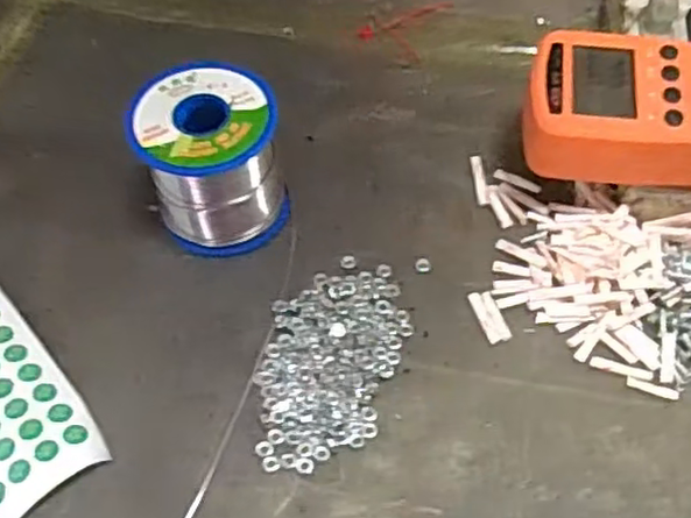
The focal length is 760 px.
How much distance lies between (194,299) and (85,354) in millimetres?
55

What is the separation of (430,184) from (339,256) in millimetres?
67

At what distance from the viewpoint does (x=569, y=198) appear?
0.392 meters

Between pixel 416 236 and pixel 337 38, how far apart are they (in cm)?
15.4

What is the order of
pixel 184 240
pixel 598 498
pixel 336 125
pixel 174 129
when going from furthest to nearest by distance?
pixel 336 125 > pixel 184 240 > pixel 174 129 > pixel 598 498

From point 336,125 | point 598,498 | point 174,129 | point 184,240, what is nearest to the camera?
point 598,498

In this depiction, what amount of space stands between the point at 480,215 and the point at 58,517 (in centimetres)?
24.1

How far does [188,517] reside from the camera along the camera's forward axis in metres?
0.310

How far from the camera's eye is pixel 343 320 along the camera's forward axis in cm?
35.5

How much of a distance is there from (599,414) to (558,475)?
3.5 cm

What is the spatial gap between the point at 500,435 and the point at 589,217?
0.120 m

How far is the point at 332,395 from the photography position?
0.333m

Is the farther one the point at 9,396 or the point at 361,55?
the point at 361,55

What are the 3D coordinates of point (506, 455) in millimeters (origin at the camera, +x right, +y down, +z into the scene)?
(70, 85, 318)

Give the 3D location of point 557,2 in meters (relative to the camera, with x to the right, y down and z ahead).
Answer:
(0.132, -0.156, 0.488)

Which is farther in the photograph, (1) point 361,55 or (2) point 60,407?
(1) point 361,55

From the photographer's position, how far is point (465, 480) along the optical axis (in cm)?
31.3

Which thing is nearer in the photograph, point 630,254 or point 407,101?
point 630,254

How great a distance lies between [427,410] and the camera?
333 millimetres

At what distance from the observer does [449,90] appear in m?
0.447

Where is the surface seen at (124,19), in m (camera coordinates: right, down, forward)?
(-0.131, -0.141, 0.483)

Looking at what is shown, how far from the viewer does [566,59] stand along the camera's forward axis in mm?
360

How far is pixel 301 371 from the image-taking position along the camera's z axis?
33.6 cm
